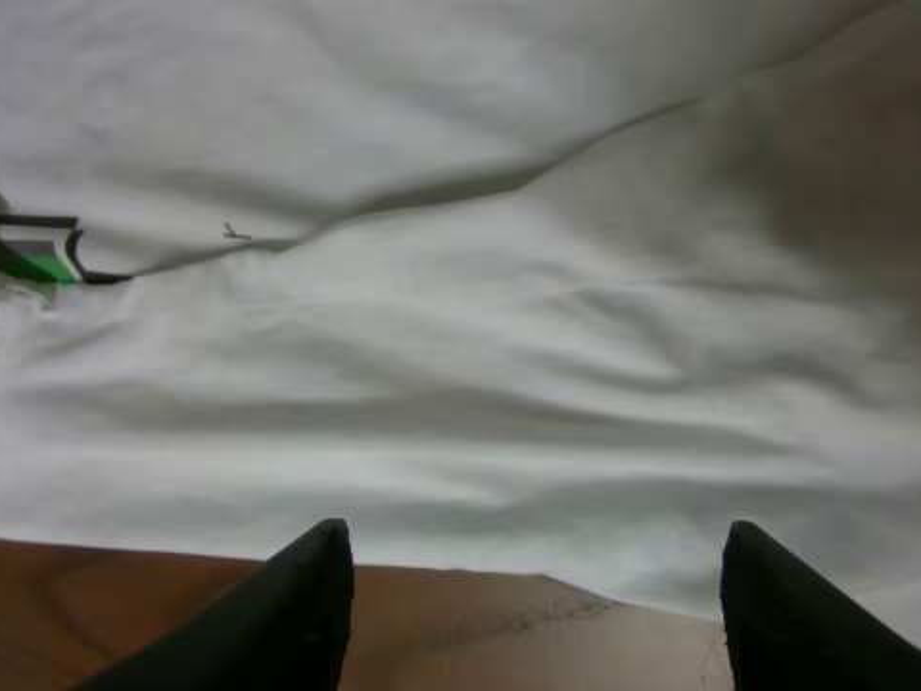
> The white fabric at x=787, y=323 right of the gripper?
Yes
> How far is the white fabric at x=787, y=323 from where the picture was taken?
6.1 inches
> Homework: given the wrist camera view, must the robot's hand move up or down to point directly at the white fabric at x=787, y=323?
Up
